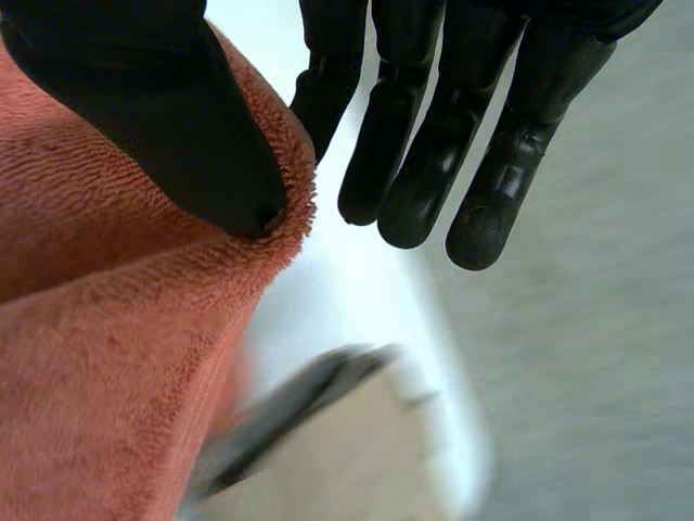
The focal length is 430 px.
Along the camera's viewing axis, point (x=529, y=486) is 63.0 centimeters out.
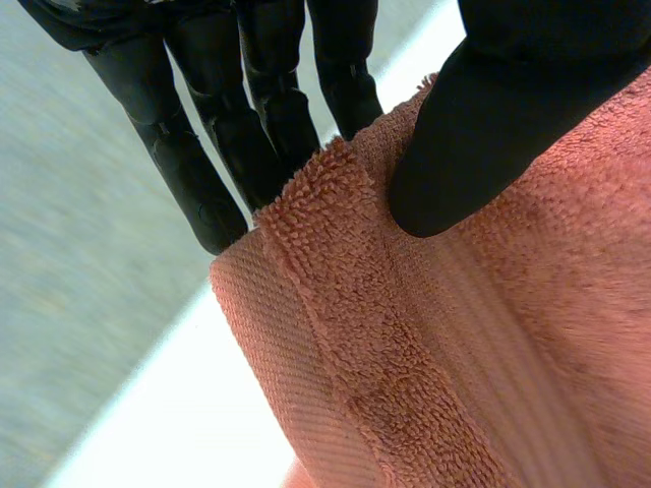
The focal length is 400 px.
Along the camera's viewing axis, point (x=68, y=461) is 48.6 centimeters out.
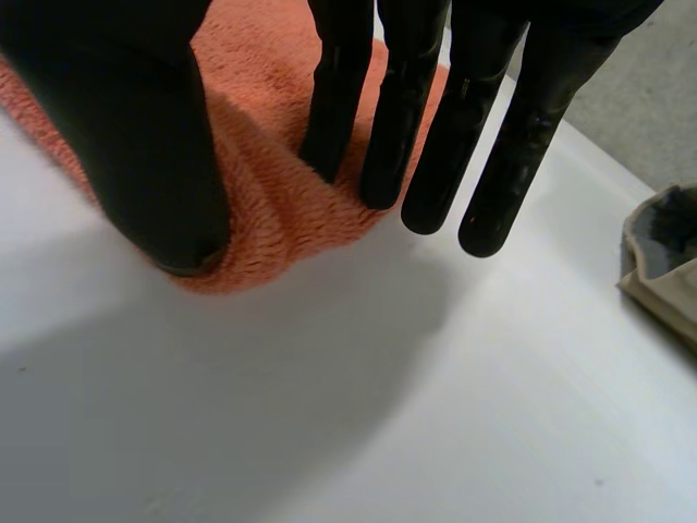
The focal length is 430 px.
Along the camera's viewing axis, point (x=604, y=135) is 58.9 centimeters out.
